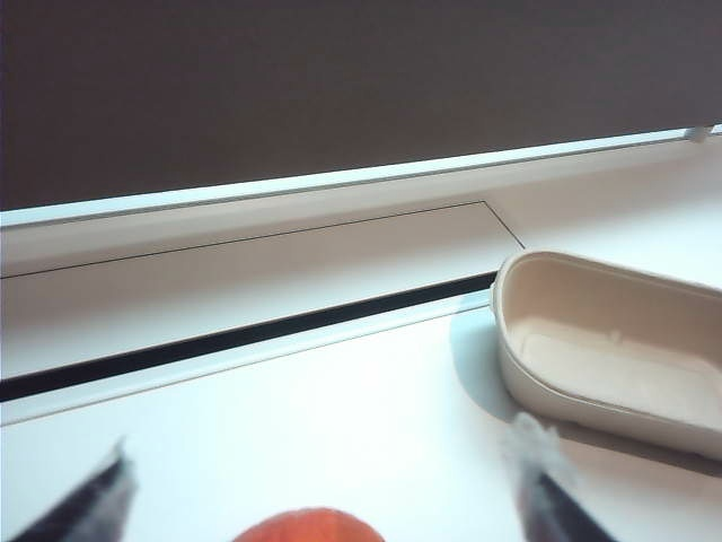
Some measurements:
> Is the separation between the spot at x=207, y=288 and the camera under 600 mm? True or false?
True
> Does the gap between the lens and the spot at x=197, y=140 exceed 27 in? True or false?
False
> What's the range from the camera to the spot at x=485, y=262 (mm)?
Roughly 393 mm
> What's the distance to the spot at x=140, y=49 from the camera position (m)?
Roughly 0.289 m
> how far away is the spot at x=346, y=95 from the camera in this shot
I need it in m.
Roughly 0.362 m
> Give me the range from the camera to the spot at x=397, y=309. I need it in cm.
Roughly 34.7 cm
